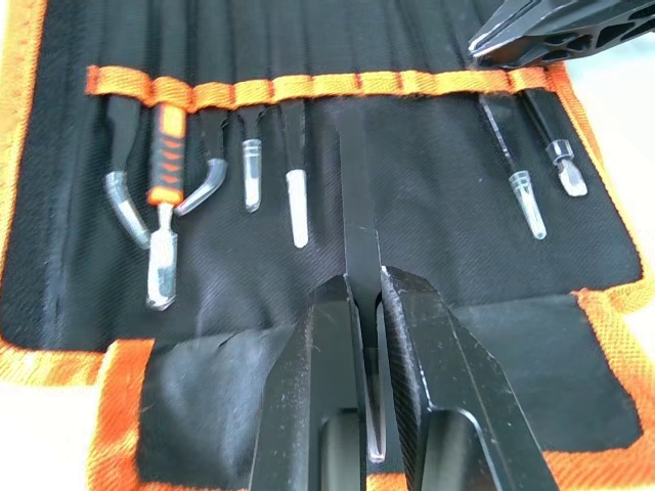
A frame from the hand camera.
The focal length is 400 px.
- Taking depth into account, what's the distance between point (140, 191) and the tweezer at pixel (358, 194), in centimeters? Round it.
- 7 centimeters.
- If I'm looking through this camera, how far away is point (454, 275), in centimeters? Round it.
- 13 centimeters.
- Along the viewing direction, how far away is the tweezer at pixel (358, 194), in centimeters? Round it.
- 11 centimeters.
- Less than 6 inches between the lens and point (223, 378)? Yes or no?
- Yes.
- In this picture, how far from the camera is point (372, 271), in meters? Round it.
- 0.09 meters.
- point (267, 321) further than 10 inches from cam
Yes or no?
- No.
